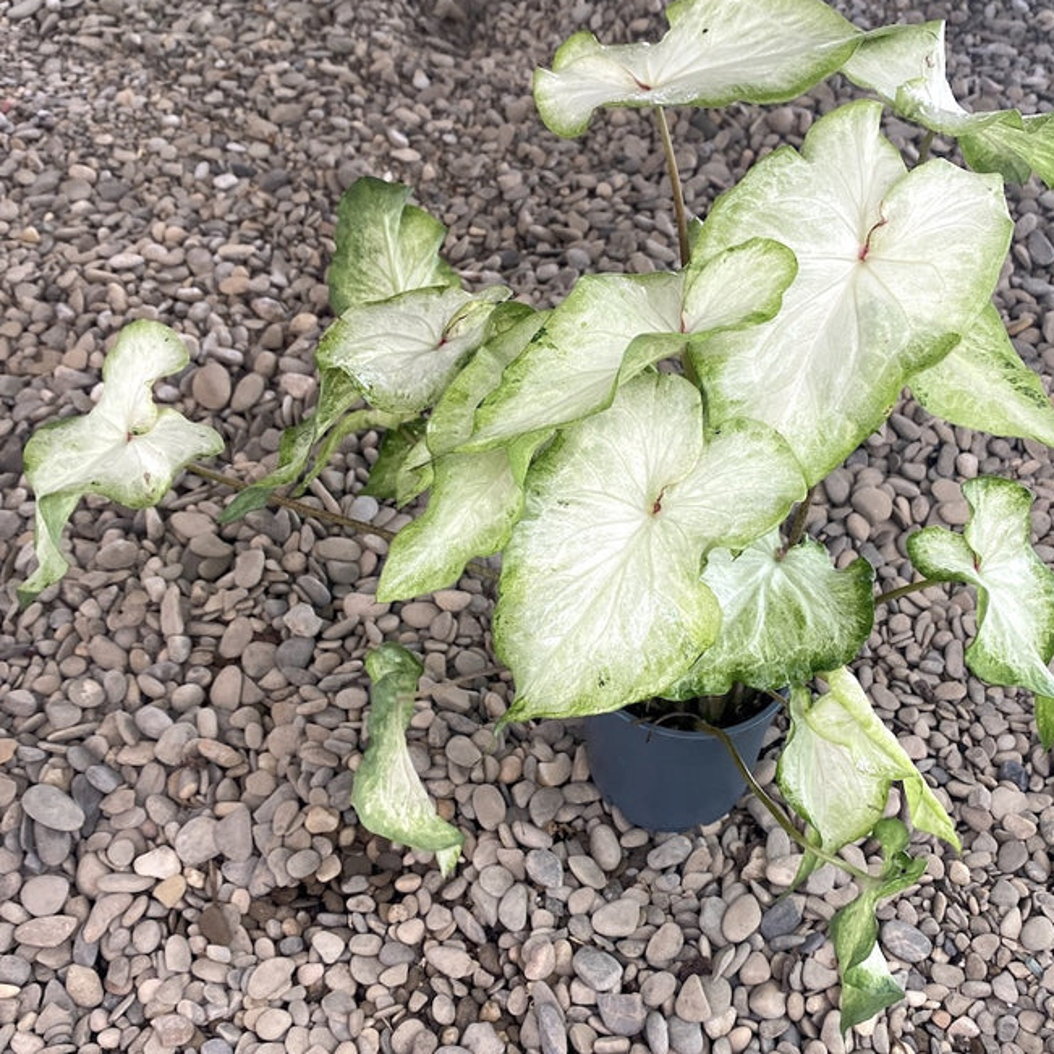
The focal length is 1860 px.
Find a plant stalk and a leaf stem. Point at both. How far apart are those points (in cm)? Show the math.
Plant stalk: at (674, 187), depth: about 116.9 cm
Leaf stem: at (293, 504), depth: about 126.2 cm
Difference across the image: about 32.3 cm
Depth difference = 126.2 - 116.9 = 9.3 cm
Total distance = sqrt(difference across the image^2 + depth difference^2) = sqrt(32.3^2 + 9.3^2) = 33.6 cm
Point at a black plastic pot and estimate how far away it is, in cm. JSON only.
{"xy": [669, 768], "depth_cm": 137.6}
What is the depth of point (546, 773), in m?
1.509
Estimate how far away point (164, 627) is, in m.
1.582
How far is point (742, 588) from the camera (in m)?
1.167
